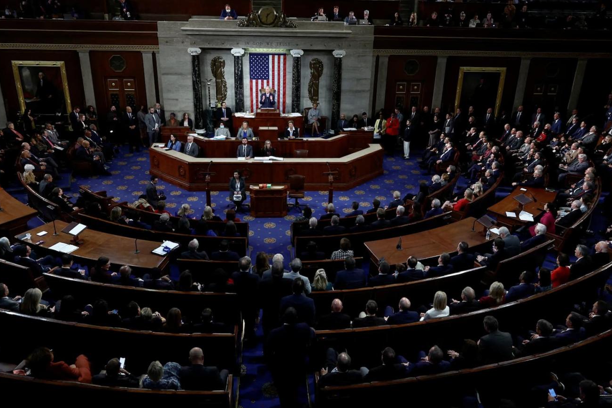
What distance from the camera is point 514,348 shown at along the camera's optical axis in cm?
571

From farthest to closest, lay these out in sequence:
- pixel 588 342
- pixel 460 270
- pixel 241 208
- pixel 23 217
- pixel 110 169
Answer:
pixel 110 169 → pixel 241 208 → pixel 23 217 → pixel 460 270 → pixel 588 342

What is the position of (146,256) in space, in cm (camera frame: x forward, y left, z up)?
(824, 261, -86)

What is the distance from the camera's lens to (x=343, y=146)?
15864mm

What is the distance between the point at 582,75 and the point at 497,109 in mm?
3332

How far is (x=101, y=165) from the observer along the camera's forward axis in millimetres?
14481

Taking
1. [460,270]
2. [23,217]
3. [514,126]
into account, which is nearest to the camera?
[460,270]

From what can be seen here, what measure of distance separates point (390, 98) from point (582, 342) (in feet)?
46.1

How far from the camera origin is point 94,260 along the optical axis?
8018 millimetres

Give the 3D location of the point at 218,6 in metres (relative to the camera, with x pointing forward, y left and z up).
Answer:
(17.68, 3.07, 6.90)

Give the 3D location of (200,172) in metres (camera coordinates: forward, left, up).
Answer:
(13.25, 2.77, 0.83)

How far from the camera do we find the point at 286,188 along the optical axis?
39.2 ft

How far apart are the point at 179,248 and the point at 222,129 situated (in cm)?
724

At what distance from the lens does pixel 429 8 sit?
18.1 metres

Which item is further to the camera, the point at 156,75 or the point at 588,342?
the point at 156,75

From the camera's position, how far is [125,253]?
830cm

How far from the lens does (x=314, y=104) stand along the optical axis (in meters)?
17.9

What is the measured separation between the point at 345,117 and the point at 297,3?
4.52 meters

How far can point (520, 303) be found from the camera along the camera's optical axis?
6380mm

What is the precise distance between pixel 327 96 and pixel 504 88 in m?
6.66

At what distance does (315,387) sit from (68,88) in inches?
626

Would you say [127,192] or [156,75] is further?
[156,75]

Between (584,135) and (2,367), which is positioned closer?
(2,367)
